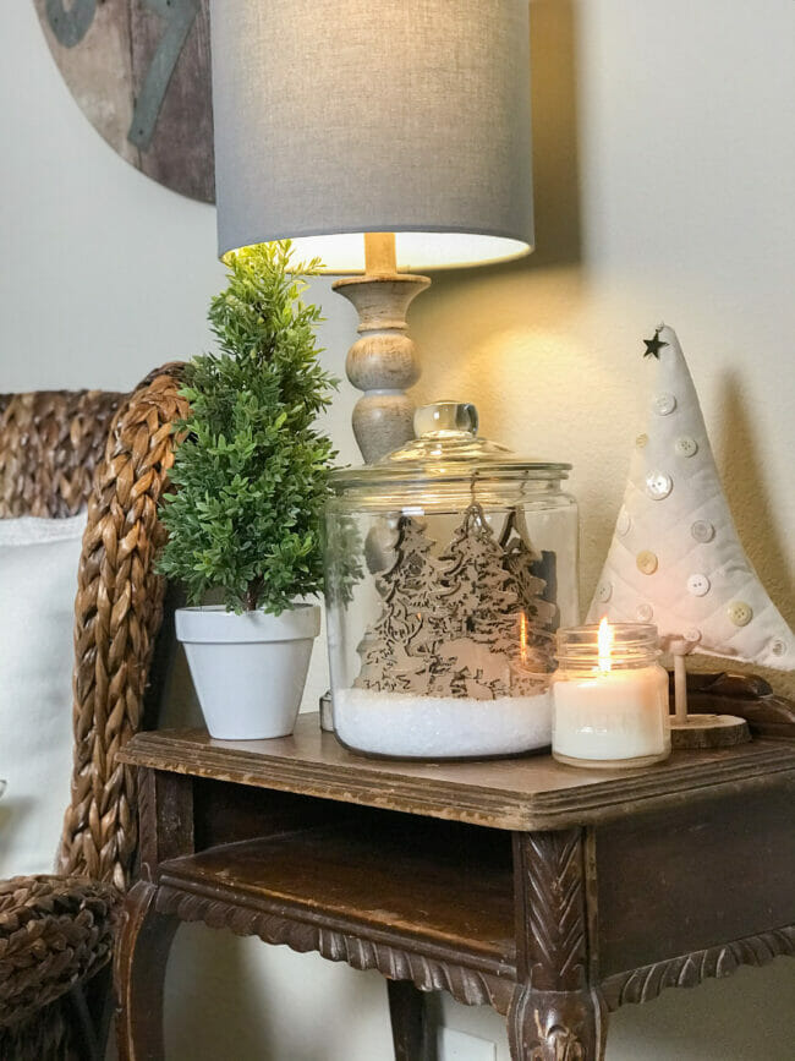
- Give your best guess for how wide the candle in glass jar located at (610, 698) is. Measure in meters.
- 0.08 m
- Give your best guess for how wide the white ceramic pot located at (248, 667) is. Measure in meters.
- 0.10 m
- Give your best guess for how wide the glass jar located at (448, 595) is. Measure in meters.
- 0.18 m
- The glass jar located at (448, 595): how long? Measure in meters.
- 0.25 m
- Tell me the distance from the viewpoint to the glass jar located at (448, 595). Measure in meters.
- 1.49 m
